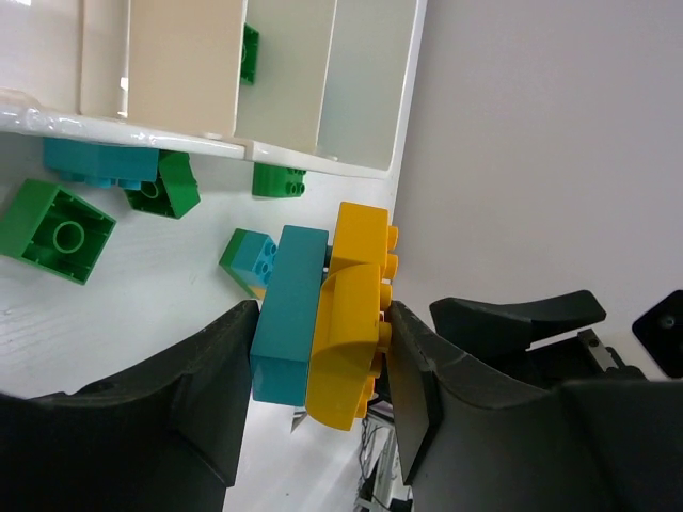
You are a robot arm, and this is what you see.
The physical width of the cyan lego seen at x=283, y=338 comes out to 18 millimetres.
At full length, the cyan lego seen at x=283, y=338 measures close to 68 millimetres.
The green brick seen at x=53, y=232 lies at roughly 160 millimetres from the camera.
